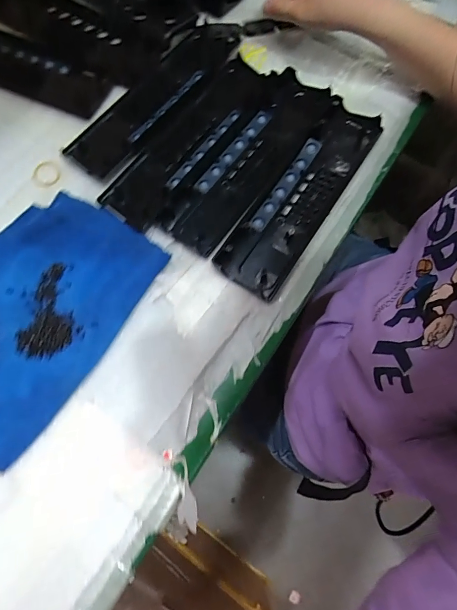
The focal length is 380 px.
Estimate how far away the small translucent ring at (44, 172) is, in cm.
42.5
